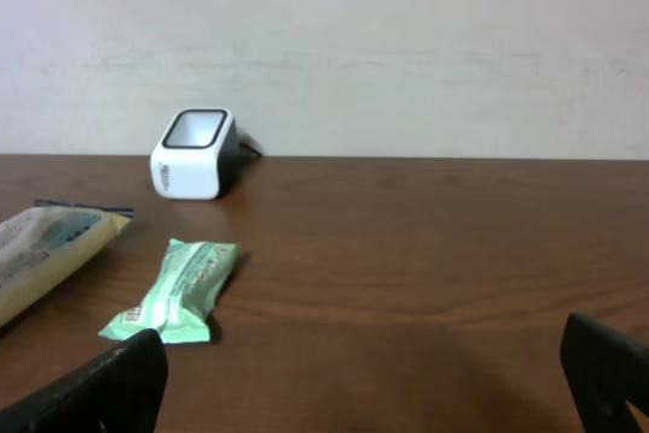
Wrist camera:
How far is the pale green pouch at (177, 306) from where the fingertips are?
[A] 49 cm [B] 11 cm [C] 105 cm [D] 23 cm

[D] 23 cm

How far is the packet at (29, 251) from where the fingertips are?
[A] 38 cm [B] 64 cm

[A] 38 cm

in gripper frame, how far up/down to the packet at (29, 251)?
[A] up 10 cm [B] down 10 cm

[B] down 10 cm

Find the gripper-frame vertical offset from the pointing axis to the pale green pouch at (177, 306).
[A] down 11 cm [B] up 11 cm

[A] down 11 cm

